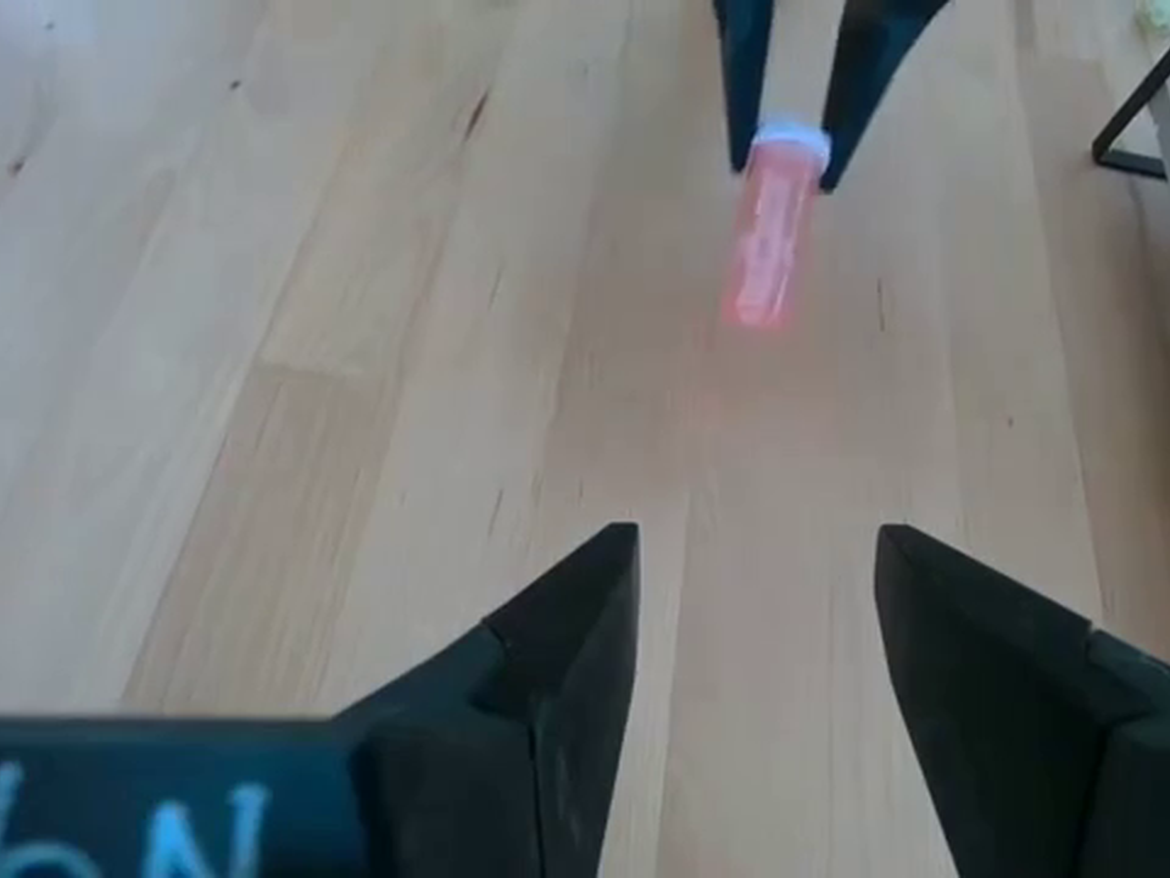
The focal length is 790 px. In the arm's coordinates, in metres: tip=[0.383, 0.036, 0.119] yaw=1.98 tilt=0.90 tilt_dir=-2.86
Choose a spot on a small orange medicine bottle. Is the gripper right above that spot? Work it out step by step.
Small orange medicine bottle: at (788, 159)
Spot straight below the gripper: (645, 729)
Error right in the picture ~ 0.032 m
Error up in the picture ~ 0.157 m
Picture right, in the arm's axes = (cos(yaw), sin(yaw)) = (cos(1.98), sin(1.98)) = (-0.398, 0.917)
Picture up, in the arm's axes = (-sin(yaw), cos(yaw)) = (-0.917, -0.398)
Move = error right * picture right + error up * picture up = 0.032 * (-0.398, 0.917) + 0.157 * (-0.917, -0.398) = (-0.157, -0.033) m
New position = tip + move = (0.383, 0.036) + (-0.157, -0.033) = (0.226, 0.003) m
Distance to move = sqrt((-0.157)**2 + (-0.033)**2) = 0.160 m
Lined up (within 0.02 m)? 0.160 >= 0.02, so no
